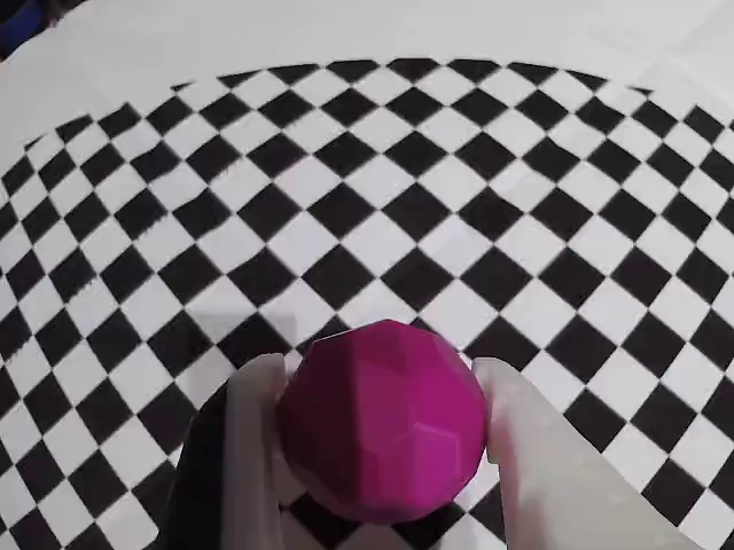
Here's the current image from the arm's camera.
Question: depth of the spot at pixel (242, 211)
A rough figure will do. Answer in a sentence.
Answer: I'd say 9 inches.

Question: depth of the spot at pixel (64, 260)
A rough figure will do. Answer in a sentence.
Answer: I'd say 9 inches.

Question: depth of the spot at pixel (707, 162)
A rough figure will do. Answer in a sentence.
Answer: I'd say 10 inches.

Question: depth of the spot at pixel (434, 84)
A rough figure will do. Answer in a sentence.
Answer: I'd say 11 inches.

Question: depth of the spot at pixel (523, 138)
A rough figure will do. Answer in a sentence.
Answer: I'd say 10 inches.

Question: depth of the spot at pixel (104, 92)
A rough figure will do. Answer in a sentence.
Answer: I'd say 11 inches.

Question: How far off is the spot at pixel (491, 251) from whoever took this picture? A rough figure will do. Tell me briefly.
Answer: 9 inches.

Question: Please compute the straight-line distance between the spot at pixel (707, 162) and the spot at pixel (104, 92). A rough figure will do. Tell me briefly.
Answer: Around 12 inches.

